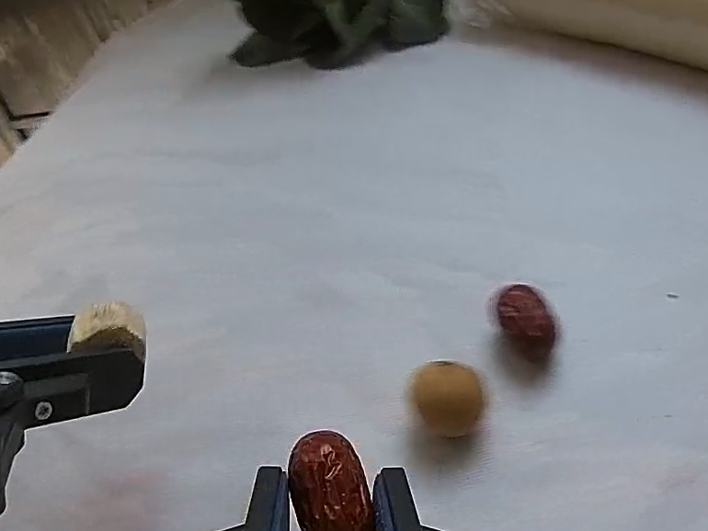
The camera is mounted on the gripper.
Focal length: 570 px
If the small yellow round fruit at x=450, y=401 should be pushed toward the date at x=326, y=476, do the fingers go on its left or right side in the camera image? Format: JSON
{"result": "right"}
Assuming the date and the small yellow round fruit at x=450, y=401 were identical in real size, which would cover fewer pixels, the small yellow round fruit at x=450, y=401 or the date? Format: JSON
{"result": "the small yellow round fruit"}
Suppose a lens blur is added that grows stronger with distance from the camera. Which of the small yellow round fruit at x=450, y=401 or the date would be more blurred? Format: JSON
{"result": "the small yellow round fruit"}
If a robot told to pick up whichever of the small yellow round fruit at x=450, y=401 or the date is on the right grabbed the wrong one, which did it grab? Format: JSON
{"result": "the date"}
